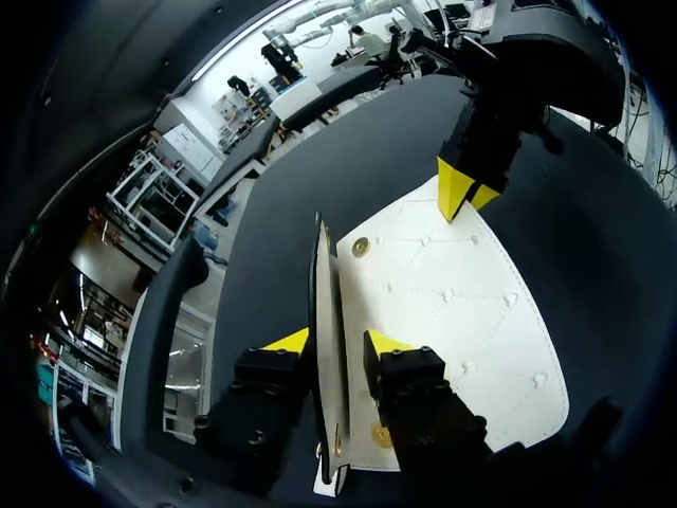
Question: Checking: how far is the pale quilted panel at x=444, y=295 from the brass snap stud at x=361, y=247?
Answer: Best guess: 0.09 m.

Question: In this picture, how far from the camera is the brass snap stud at x=361, y=247?
Answer: It's about 0.20 m away.

Question: how far between pixel x=280, y=164 and pixel x=401, y=338
Answer: Best guess: 0.66 m.

Question: Need depth of pixel x=246, y=297 from the camera.
Answer: 0.34 m or so.

Question: How far off is the pale quilted panel at x=444, y=295 from whoever took this picture?
Answer: I'd say 0.13 m.

Question: Which of pixel x=401, y=338 and pixel x=272, y=88 is at the greater distance from the camera?
Answer: It would be pixel x=272, y=88.

